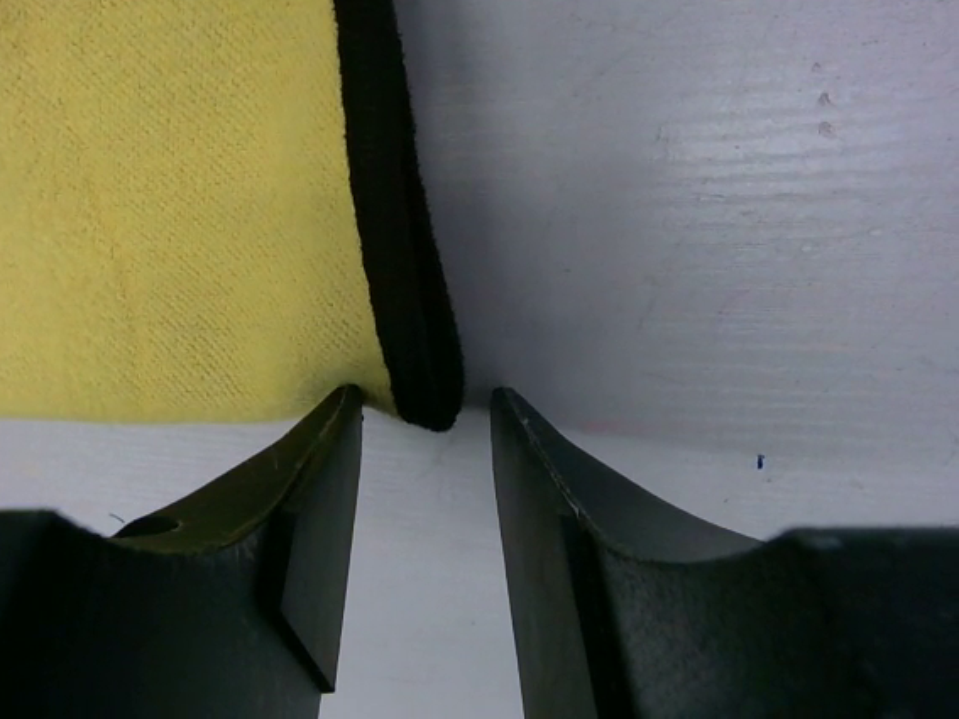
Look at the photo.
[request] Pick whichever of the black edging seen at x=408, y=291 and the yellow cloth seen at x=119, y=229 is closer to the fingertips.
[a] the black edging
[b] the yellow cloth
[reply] [a]
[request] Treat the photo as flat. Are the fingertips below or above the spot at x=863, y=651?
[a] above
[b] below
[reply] [a]
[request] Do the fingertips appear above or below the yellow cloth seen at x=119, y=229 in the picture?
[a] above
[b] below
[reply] [b]
